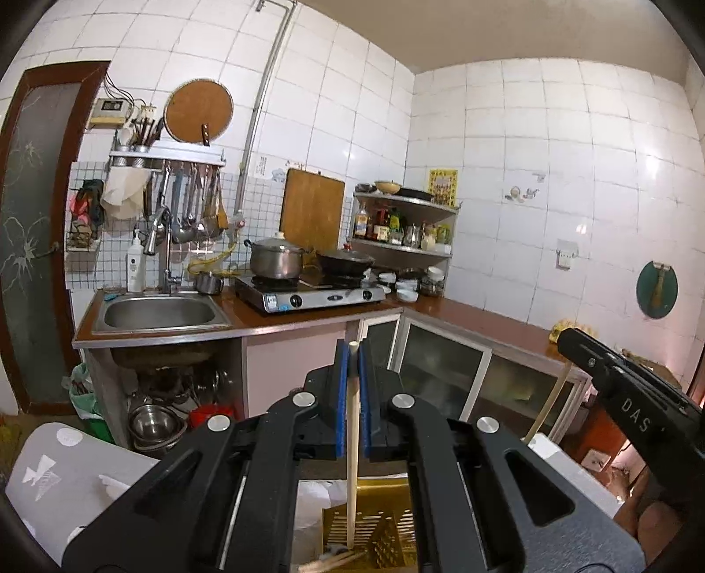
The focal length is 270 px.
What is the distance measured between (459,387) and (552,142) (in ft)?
5.411

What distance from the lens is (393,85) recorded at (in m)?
1.838

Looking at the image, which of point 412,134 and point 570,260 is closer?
point 570,260

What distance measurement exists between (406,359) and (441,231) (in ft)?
3.082

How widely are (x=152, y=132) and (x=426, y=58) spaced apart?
6.979 feet

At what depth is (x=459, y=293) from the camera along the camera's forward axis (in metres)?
1.842

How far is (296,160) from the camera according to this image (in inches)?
58.31

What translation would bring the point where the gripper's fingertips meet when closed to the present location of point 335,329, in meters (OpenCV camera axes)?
(-0.080, 0.195, 1.138)

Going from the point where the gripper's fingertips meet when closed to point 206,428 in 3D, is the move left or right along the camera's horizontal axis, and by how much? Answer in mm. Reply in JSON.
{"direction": "left", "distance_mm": 42}

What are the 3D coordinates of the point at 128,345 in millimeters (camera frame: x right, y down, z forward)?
(-670, 192, 590)

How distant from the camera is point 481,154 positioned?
165.5cm

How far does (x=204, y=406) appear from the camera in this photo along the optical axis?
1066 mm

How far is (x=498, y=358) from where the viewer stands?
1.119 metres

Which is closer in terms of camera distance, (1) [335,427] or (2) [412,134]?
(1) [335,427]

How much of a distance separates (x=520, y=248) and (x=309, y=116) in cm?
156.8

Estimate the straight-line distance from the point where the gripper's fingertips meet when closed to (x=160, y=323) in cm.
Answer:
92.8

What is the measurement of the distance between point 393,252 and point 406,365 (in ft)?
2.856

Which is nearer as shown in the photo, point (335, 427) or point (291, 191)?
point (335, 427)

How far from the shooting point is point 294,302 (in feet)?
3.546

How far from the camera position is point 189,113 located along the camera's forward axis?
0.969 metres

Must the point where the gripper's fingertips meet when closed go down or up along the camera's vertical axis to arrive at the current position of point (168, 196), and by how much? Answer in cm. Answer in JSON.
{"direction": "up", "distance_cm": 42.8}

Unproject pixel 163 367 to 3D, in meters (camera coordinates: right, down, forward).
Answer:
(-0.673, 0.307, 0.762)

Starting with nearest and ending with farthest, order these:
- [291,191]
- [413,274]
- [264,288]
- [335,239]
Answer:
[264,288] → [291,191] → [335,239] → [413,274]

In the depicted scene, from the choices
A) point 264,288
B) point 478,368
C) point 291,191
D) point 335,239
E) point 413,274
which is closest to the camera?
point 264,288

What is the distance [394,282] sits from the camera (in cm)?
195.0

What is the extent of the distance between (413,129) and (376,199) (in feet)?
2.859

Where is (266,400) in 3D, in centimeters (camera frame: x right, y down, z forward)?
(-37.5, 52.1, 106.3)
